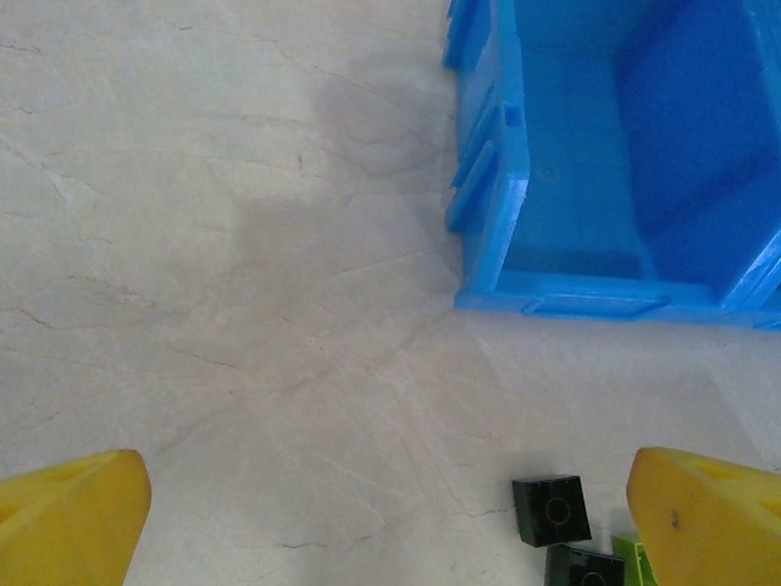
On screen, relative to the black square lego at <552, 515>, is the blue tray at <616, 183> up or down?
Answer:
up
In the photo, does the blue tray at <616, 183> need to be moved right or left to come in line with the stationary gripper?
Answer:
left
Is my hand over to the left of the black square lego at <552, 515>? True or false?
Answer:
True.
